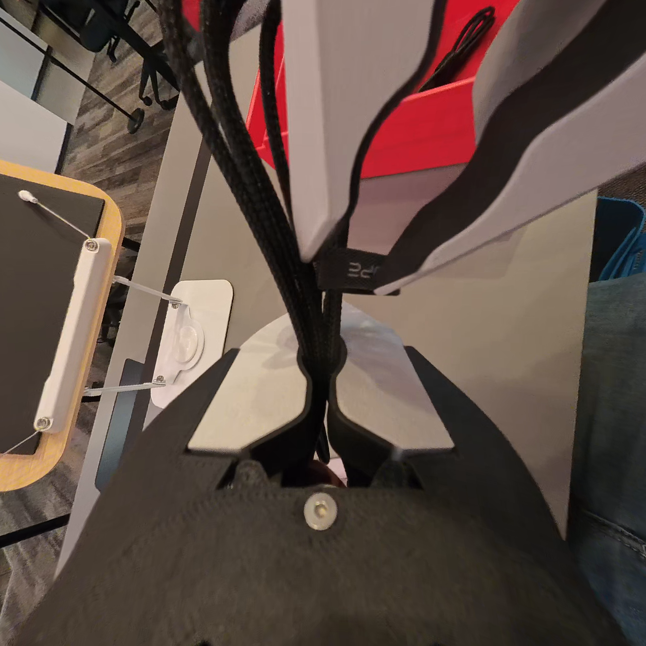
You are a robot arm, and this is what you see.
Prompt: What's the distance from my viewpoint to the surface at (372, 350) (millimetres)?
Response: 92

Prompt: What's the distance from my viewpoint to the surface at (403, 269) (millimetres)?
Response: 68

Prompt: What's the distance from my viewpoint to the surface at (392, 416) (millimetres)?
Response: 71

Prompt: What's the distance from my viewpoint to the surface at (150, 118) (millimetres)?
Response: 2423

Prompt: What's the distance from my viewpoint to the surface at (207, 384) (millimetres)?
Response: 80

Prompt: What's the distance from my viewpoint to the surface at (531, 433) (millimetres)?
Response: 222

